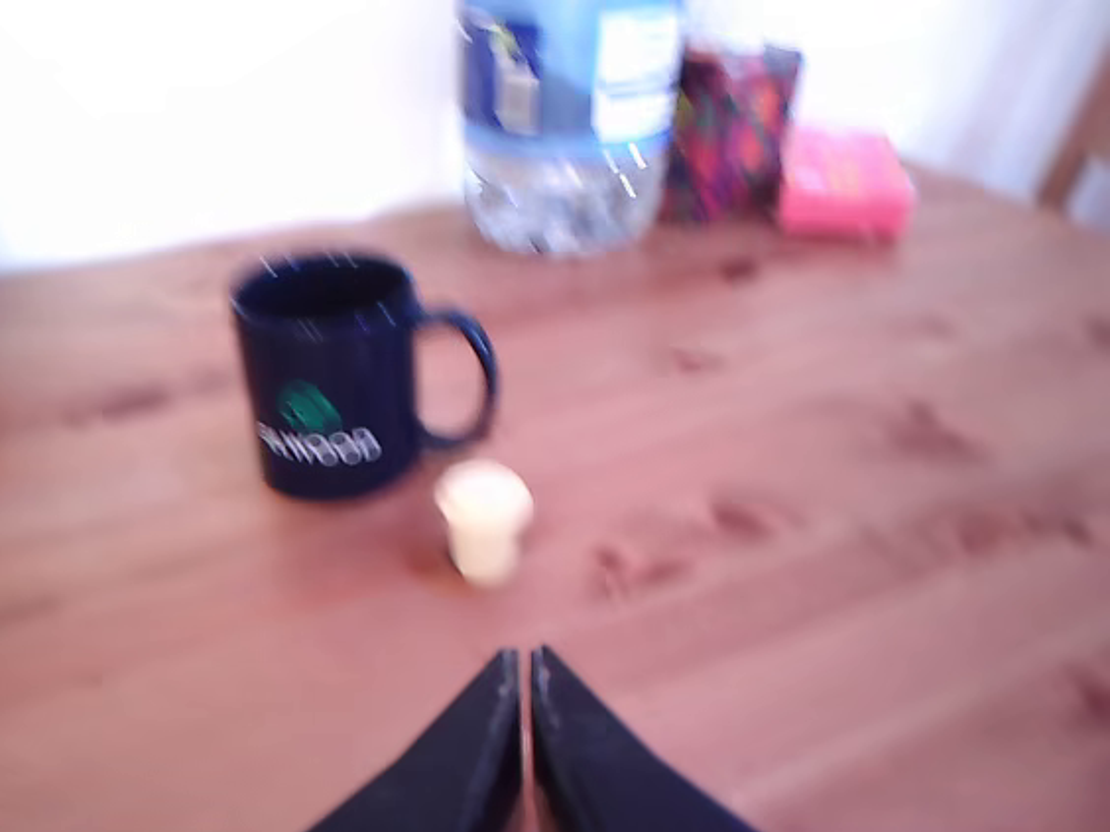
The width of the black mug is 11 centimeters.
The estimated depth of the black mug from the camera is 37 centimeters.
